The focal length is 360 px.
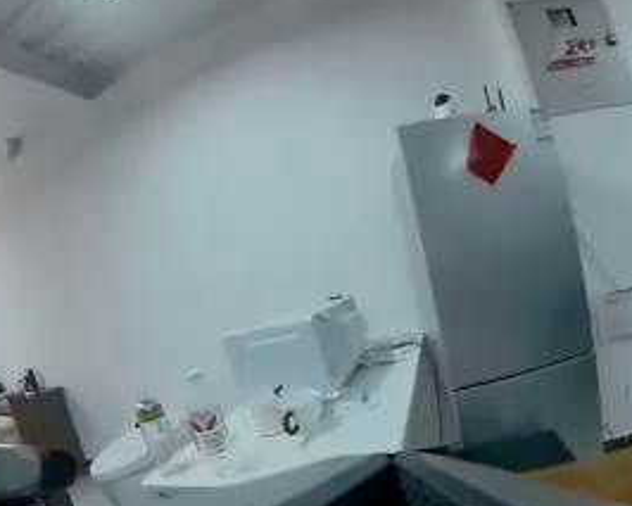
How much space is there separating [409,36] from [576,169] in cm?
101.7

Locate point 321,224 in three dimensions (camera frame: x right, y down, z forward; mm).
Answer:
(26, -136, 1719)

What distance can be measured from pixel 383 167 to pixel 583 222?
3.010ft

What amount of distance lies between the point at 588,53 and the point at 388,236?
125.6cm

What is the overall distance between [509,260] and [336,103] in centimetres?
115.7

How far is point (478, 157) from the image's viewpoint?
1.01 m

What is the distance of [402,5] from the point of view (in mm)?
1617

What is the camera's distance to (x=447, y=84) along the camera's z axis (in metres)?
1.53

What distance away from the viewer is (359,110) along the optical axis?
1.67 meters

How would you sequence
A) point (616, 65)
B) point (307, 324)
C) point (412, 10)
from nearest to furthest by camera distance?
point (307, 324)
point (616, 65)
point (412, 10)

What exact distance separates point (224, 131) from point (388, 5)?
1.07 metres

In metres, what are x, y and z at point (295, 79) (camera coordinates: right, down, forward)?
(-0.123, -0.887, 1.789)

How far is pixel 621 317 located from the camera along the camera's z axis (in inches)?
45.15

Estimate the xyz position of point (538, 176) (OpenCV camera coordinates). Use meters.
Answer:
(0.687, -0.255, 0.985)

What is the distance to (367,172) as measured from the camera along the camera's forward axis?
165.1 cm

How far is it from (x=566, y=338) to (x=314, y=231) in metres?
1.18

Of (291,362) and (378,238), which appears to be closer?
(291,362)

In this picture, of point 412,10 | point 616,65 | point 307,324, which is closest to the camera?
point 307,324

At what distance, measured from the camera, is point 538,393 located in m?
0.95

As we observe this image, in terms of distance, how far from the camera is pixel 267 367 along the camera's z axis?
0.99 metres

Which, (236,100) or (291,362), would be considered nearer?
(291,362)

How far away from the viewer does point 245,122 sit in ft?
6.15
